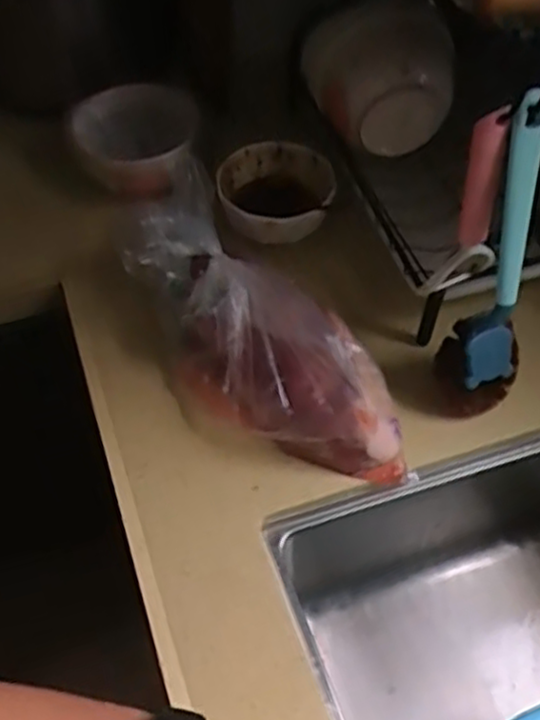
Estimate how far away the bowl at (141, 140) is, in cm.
85.9
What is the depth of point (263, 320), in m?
0.631
